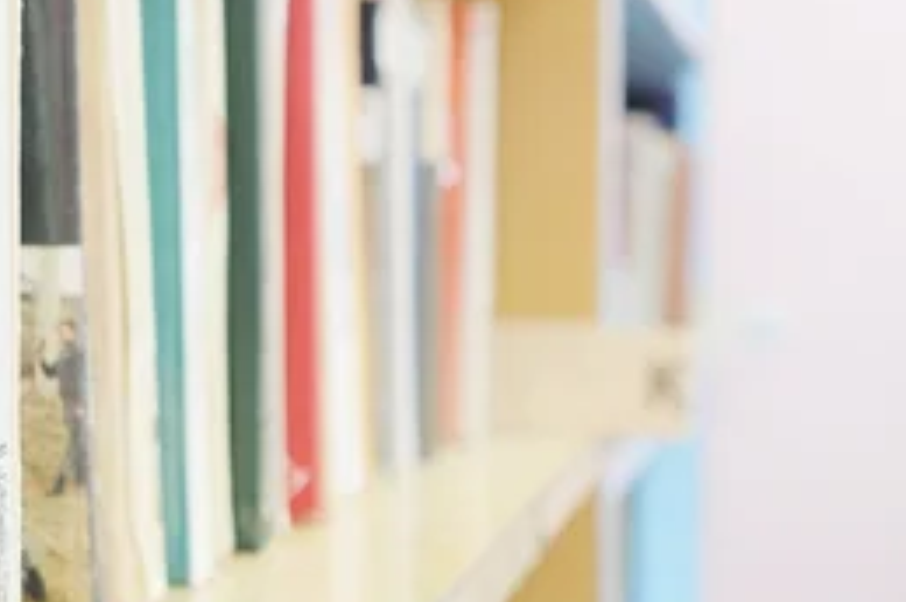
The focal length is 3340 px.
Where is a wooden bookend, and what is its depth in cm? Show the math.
Position in the image: (592, 379)
Edge pixels: (498, 372), (687, 386)
Apparent size = √((687 - 498)² + (386 - 372)²) = 190 px
Real size ≈ 7.9 cm
Depth = focal length · real size / apparent size = 3340 · 7.9 / 190 = 138.9 cm
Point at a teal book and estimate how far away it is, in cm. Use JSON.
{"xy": [173, 211], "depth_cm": 92.5}
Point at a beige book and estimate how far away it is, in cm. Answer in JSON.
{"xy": [120, 225], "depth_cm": 88.9}
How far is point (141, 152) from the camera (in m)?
0.899
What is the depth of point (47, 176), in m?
0.838
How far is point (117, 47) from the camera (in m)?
0.889
